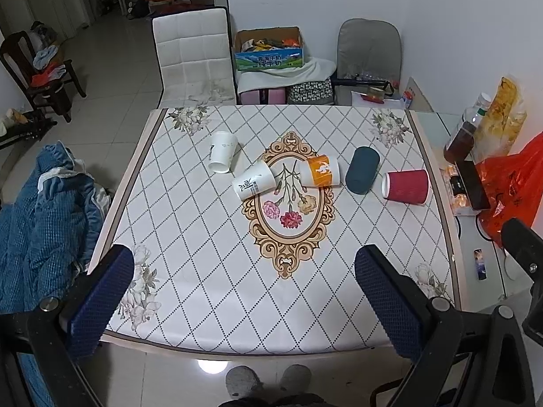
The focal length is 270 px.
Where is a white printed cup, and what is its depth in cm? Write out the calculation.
Pixel: (254, 180)
Endpoints: (236, 194), (272, 171)
Size in the image = √((272 − 236)² + (194 − 171)²) = 43 px
Physical size ≈ 9.2 cm
Depth = focal length × physical size / size in the image = 270 × 9.2 / 43 = 57.8 cm
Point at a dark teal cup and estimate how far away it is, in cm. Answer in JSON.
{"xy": [362, 163], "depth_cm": 60.1}
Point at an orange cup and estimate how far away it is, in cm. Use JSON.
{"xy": [319, 171], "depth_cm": 58.9}
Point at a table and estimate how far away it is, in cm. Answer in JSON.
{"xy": [197, 264], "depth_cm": 53.8}
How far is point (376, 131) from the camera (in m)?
0.75
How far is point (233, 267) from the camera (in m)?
0.53
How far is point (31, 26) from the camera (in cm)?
244.3
